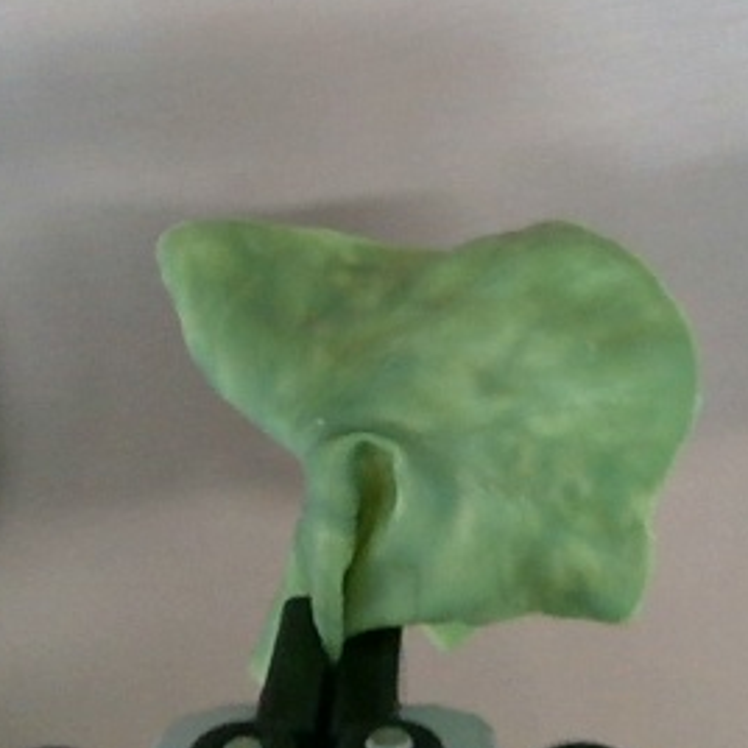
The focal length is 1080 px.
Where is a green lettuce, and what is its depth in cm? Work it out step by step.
Pixel: (484, 400)
Opposite edges: (428, 249), (428, 623)
Size in the image = 623 - 249 = 374 px
Actual size: about 5.9 cm
Depth = focal length * actual size / size in the image = 1080 * 5.9 / 374 = 17.0 cm
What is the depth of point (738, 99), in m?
0.268
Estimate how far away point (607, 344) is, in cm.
16.2
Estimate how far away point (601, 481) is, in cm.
16.1
